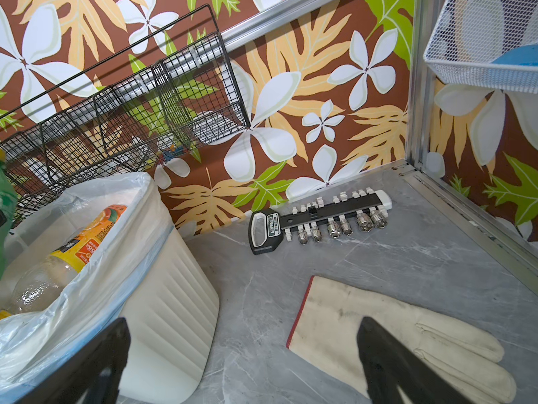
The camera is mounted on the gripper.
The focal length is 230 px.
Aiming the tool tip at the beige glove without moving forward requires 27 cm to the right and 20 cm down.
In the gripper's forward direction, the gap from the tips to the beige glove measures 11 cm.
